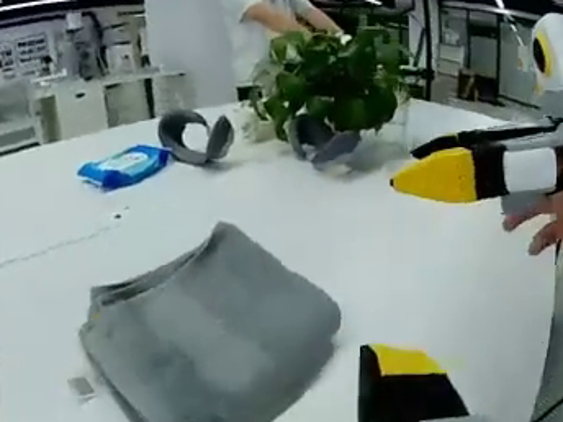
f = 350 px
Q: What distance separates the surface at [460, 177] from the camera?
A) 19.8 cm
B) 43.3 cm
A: A
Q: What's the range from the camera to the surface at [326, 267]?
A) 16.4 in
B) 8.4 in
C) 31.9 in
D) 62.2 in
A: A
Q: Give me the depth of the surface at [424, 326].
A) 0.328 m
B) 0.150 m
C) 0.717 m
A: A
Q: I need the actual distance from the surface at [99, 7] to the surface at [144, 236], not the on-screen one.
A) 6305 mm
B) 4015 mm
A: A
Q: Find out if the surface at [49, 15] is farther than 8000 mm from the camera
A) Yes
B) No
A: B
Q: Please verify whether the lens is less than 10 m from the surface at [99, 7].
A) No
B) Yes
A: B
